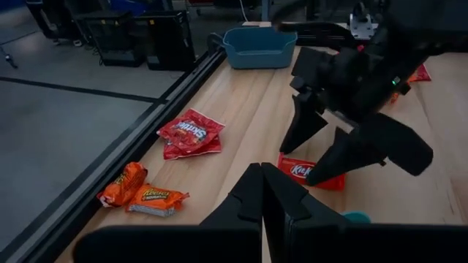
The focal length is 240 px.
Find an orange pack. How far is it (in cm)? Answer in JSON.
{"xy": [155, 197], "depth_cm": 26.4}
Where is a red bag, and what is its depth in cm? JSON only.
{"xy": [191, 131], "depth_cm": 34.4}
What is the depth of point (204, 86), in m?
0.485
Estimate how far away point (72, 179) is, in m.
1.470
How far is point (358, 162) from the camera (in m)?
0.245
